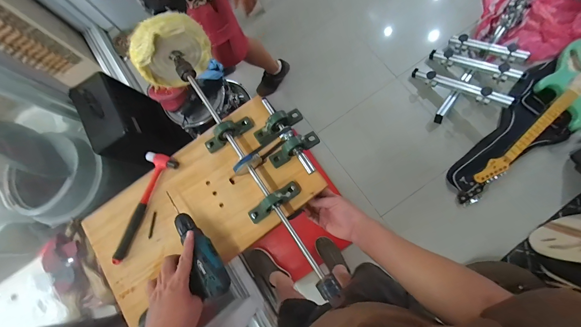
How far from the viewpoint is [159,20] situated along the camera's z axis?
56.4 centimetres

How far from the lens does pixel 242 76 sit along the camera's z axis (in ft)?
5.222

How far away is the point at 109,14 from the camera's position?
1723 mm

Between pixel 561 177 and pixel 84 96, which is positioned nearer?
pixel 84 96

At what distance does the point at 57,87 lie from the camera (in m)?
0.952

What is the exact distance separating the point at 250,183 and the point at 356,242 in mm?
270

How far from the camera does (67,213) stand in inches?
39.54

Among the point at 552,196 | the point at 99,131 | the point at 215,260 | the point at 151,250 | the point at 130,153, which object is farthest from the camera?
the point at 552,196

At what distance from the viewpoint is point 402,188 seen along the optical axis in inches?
52.62

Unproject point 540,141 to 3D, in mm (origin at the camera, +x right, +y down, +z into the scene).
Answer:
(1357, -119, 1371)

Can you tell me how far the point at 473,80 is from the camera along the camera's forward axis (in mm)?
1452

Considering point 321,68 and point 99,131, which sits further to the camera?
point 321,68

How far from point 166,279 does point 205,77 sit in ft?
2.605

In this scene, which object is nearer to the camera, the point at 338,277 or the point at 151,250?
the point at 151,250

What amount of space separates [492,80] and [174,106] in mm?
1598

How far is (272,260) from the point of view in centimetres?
135.7

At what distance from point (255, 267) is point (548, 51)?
6.693ft

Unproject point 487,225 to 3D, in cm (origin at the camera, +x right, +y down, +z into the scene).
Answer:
(103.7, 32.5, 132.5)

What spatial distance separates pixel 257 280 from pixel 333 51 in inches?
58.59

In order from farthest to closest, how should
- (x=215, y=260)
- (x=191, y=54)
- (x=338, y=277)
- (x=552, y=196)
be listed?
(x=552, y=196)
(x=338, y=277)
(x=191, y=54)
(x=215, y=260)

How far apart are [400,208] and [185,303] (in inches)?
46.63

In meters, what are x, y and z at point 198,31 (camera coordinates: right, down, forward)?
(-0.234, -0.335, 0.639)

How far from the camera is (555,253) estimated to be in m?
1.121
